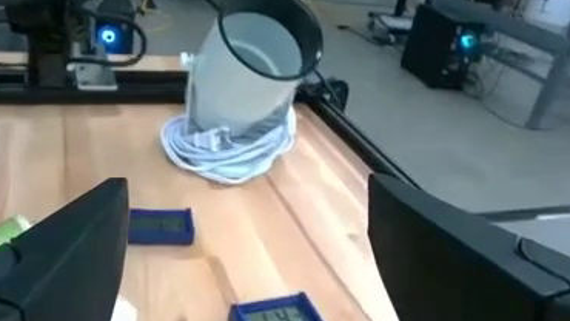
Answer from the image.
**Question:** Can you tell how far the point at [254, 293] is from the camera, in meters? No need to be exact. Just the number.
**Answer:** 0.41

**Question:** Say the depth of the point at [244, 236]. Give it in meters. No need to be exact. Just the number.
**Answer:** 0.46

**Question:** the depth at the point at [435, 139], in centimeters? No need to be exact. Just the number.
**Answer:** 287

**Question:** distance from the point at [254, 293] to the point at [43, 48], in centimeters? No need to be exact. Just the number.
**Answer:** 39

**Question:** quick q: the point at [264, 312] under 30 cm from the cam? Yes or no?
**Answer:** no

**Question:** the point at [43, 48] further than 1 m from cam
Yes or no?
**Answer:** no

